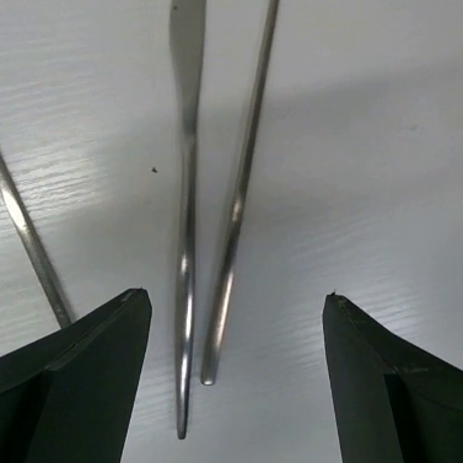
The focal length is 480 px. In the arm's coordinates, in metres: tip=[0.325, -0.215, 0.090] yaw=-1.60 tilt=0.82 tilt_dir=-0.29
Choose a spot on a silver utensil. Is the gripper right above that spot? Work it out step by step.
Silver utensil: pixel (222, 290)
Going straight down, the gripper lands at: (195, 269)
Error right in the image: about 0.012 m
Error up in the image: about -0.010 m
Image right, in the arm's axes = (cos(yaw), sin(yaw)) = (cos(-1.60), sin(-1.60)) = (-0.029, -1.000)
Image up, in the arm's axes = (-sin(yaw), cos(yaw)) = (1.000, -0.029)
Move = error right * image right + error up * image up = 0.012 * (-0.029, -1.000) + (-0.010) * (1.000, -0.029) = (-0.010, -0.012) m
New position = tip + move = (0.325, -0.215) + (-0.010, -0.012) = (0.315, -0.227) m
Distance to move = sqrt((-0.010)^2 + (-0.012)^2) = 0.016 m
Lined up (within 0.02 m)? 0.016 < 0.02, so yes
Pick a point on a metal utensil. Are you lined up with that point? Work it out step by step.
Metal utensil: pixel (187, 7)
Going straight down, the gripper lands at: (195, 269)
Error right in the image: about -0.003 m
Error up in the image: about 0.114 m
Image right, in the arm's axes = (cos(yaw), sin(yaw)) = (cos(-1.60), sin(-1.60)) = (-0.029, -1.000)
Image up, in the arm's axes = (-sin(yaw), cos(yaw)) = (1.000, -0.029)
Move = error right * image right + error up * image up = -0.003 * (-0.029, -1.000) + 0.114 * (1.000, -0.029) = (0.114, 0.000) m
New position = tip + move = (0.325, -0.215) + (0.114, 0.000) = (0.439, -0.215) m
Distance to move = sqrt(0.114^2 + 0.000^2) = 0.114 m
Lined up (within 0.02 m)? 0.114 >= 0.02, so no
